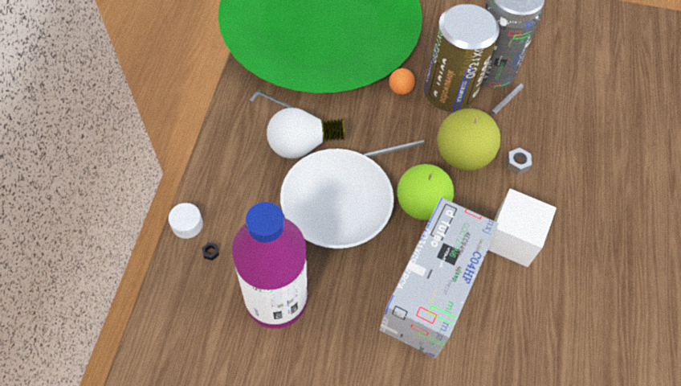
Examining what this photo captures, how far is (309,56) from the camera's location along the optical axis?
82.8 centimetres

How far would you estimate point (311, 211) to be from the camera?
0.72 meters

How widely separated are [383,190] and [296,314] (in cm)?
16.9

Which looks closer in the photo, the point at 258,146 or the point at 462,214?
the point at 462,214

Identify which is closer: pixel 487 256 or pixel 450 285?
pixel 450 285

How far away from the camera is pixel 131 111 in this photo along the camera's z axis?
138.9 cm

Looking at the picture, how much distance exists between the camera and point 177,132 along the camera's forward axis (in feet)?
5.66

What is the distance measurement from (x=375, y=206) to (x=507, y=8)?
0.26 meters

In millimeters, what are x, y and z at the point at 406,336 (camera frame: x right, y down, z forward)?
(65, 141, 636)

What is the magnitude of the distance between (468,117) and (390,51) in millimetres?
165

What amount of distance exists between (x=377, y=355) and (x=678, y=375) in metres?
0.30

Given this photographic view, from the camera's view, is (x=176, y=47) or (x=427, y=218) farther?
(x=176, y=47)

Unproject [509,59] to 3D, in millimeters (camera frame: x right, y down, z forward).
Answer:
(200, -158, 764)

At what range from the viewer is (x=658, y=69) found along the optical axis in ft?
2.77

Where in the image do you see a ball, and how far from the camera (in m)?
(401, 81), 0.783 m

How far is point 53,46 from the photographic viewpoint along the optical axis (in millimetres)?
1038

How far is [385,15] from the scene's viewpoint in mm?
863

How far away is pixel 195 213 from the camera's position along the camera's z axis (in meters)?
0.69
